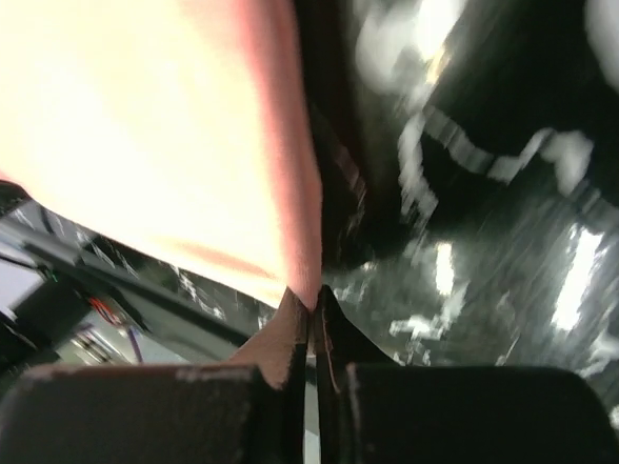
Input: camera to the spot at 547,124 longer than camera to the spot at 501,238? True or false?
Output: False
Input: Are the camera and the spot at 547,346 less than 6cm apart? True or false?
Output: False
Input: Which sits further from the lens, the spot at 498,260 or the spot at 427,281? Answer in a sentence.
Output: As for the spot at 427,281 and the spot at 498,260, the farther away is the spot at 427,281.
